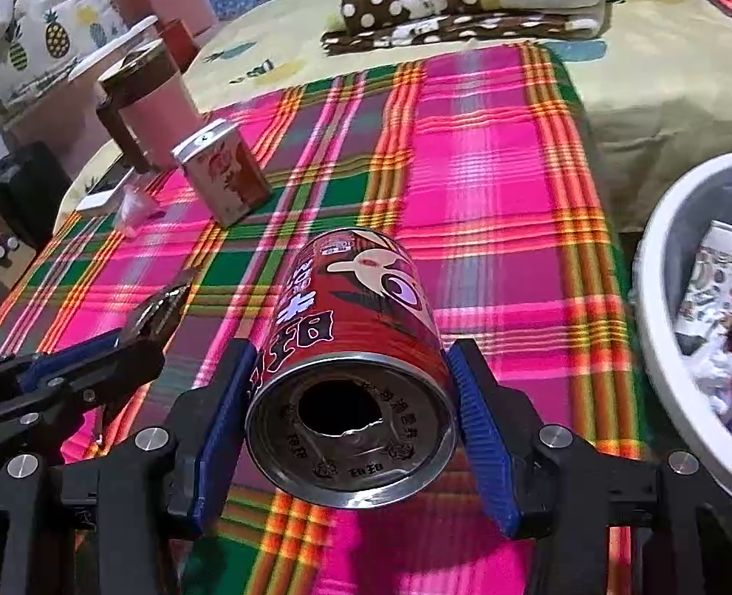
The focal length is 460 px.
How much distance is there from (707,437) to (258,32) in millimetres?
1276

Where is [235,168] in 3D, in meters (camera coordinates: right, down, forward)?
(-0.099, -0.098, 0.329)

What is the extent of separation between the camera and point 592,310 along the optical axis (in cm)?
20.3

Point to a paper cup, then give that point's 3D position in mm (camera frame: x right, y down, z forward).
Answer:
(721, 287), at (233, 2, 233)

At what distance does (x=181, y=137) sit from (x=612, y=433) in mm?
480

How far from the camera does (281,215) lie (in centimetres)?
34.0

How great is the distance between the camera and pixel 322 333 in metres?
0.104

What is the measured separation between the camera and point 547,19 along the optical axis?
55.7cm

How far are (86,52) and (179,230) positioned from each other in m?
0.951

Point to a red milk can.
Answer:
[354, 361]

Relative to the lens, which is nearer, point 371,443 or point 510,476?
point 510,476

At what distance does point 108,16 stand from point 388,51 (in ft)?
2.854

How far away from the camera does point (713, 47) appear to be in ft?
1.391

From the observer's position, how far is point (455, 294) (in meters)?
0.238

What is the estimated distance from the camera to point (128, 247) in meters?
0.388

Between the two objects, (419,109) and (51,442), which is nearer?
(51,442)

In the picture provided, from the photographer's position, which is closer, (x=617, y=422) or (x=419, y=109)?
(x=617, y=422)

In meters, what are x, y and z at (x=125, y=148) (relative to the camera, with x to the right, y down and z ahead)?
(-0.248, -0.149, 0.407)

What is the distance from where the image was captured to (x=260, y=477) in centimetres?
20.3
